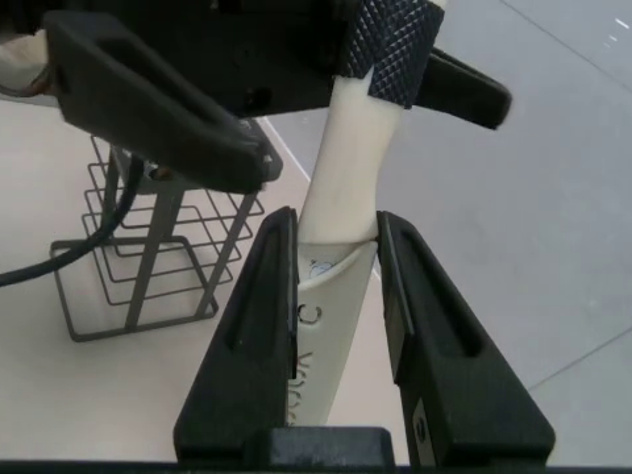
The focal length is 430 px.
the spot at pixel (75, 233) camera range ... 19 inches
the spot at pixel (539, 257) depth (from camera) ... 21 inches
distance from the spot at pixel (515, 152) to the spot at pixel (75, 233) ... 21 inches
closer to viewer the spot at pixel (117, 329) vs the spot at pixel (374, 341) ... the spot at pixel (117, 329)
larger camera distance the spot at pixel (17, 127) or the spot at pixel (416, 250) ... the spot at pixel (17, 127)
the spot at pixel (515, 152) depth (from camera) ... 22 inches
